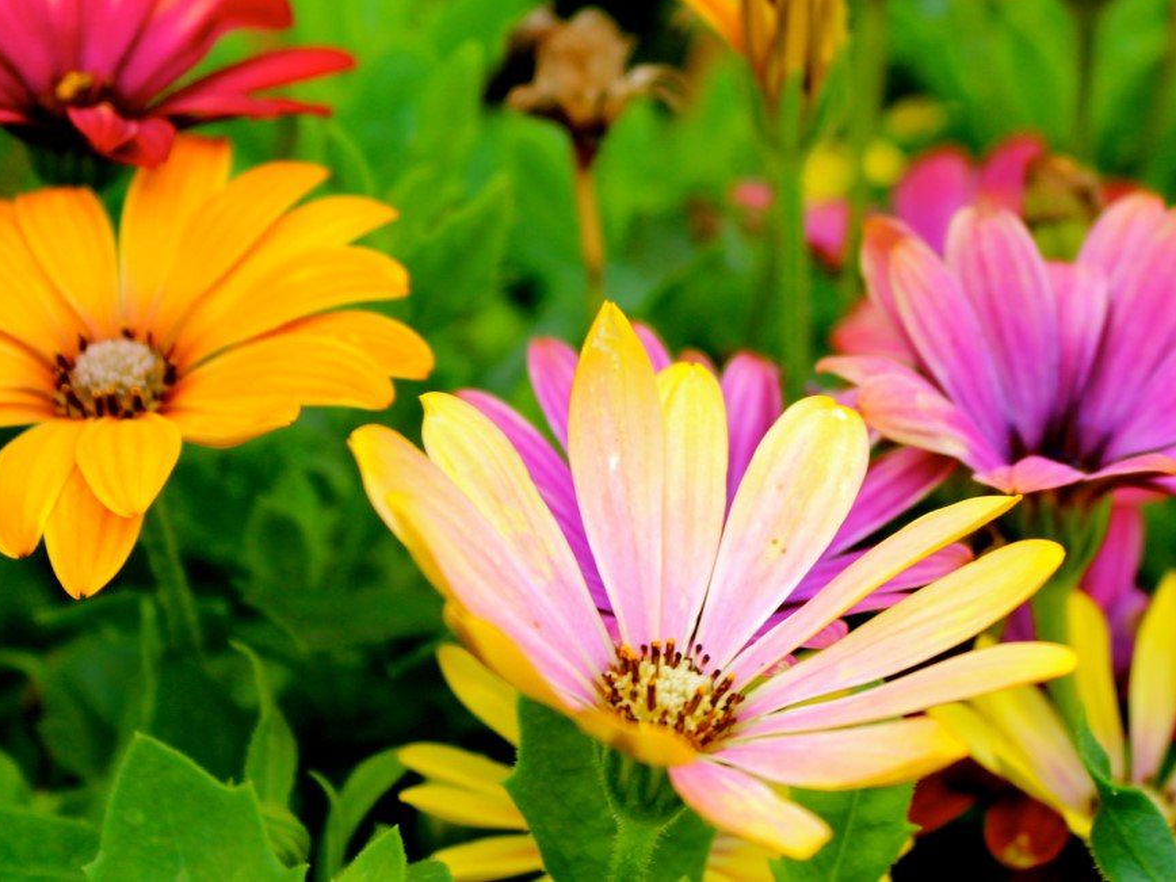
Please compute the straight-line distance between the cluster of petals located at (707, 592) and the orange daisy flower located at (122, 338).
64 millimetres

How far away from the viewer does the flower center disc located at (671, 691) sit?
255 millimetres

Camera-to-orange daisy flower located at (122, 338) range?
287 millimetres

